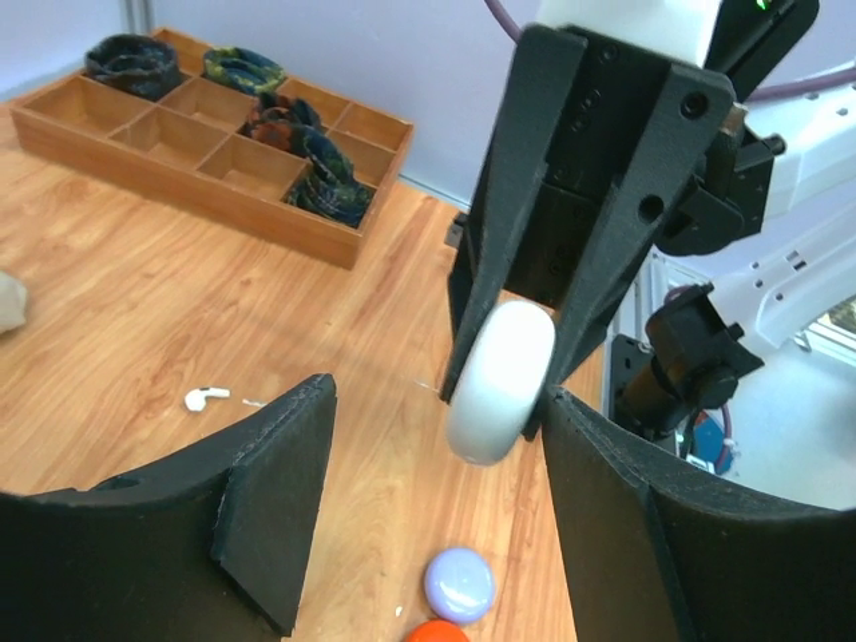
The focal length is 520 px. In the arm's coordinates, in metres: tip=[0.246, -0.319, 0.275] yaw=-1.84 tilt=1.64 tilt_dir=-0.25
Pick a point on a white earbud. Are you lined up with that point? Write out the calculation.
White earbud: pixel (194, 400)
Going straight down, the gripper lands at: (326, 627)
Gap right in the picture ≈ -0.124 m
Gap up in the picture ≈ 0.139 m
Picture right, in the arm's axes = (cos(yaw), sin(yaw)) = (cos(-1.84), sin(-1.84)) = (-0.266, -0.964)
Picture up, in the arm's axes = (-sin(yaw), cos(yaw)) = (0.964, -0.266)
Move = gap right × picture right + gap up × picture up = -0.124 × (-0.266, -0.964) + 0.139 × (0.964, -0.266) = (0.167, 0.083) m
New position = tip + move = (0.246, -0.319) + (0.167, 0.083) = (0.413, -0.236) m
Distance to move = √(0.167² + 0.083²) = 0.186 m
Lined up (within 0.02 m)? 0.186 ≥ 0.02, so no
